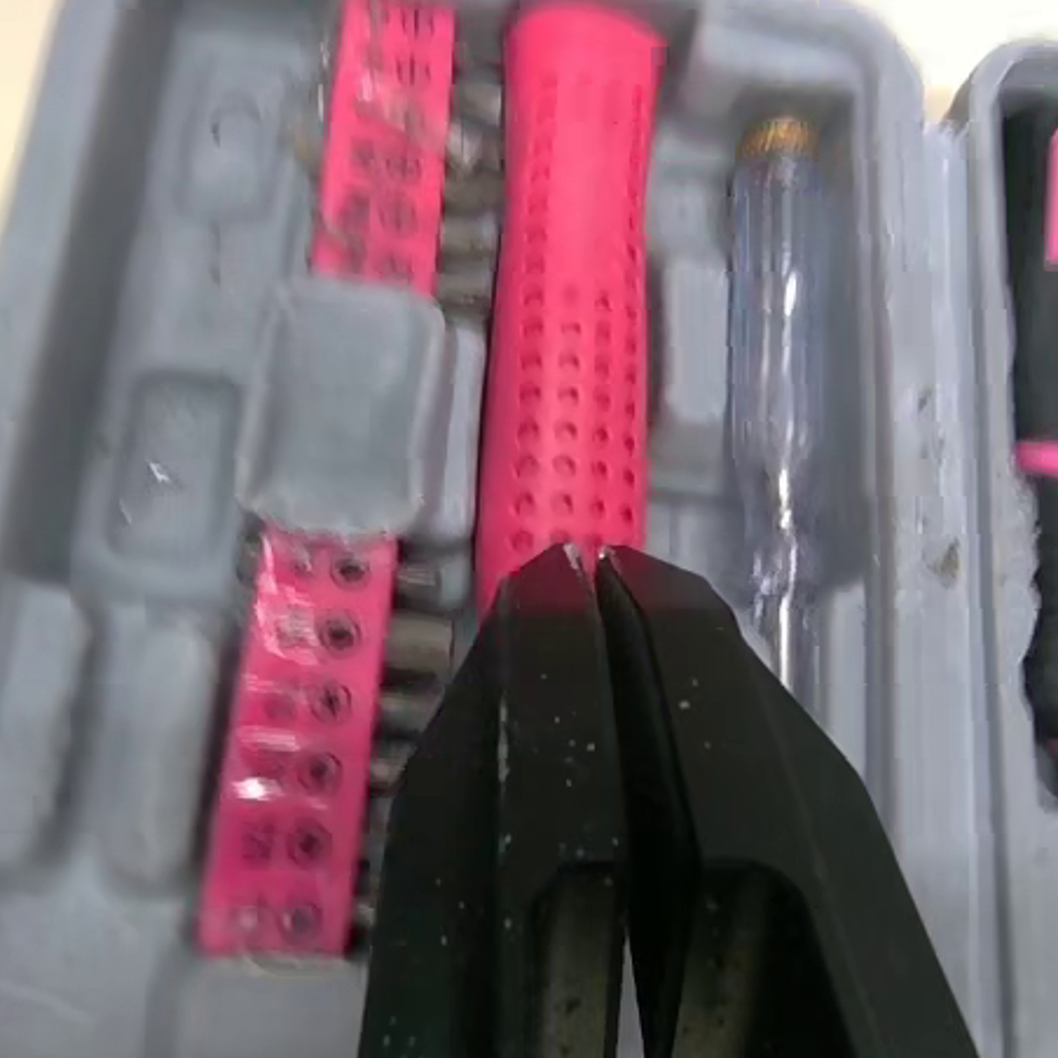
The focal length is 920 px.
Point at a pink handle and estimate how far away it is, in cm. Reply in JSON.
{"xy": [574, 289], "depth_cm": 11.9}
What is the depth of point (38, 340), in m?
0.105
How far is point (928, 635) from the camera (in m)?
0.114
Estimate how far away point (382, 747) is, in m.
0.106
